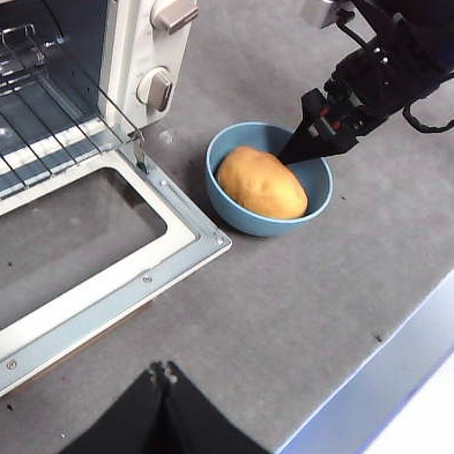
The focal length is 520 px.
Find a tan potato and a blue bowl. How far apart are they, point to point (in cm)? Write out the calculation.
Tan potato: pixel (252, 175), depth ≈ 47.4 cm
Blue bowl: pixel (265, 136), depth ≈ 51.9 cm
Gap across the image ≈ 5.0 cm
Depth gap = 51.9 - 47.4 = 4.5 cm
Distance = √(gap across the image² + depth gap²) = √(5.0² + 4.5²) = 6.7 cm
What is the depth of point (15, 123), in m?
0.500
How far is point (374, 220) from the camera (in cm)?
55.0
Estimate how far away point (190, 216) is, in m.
0.459
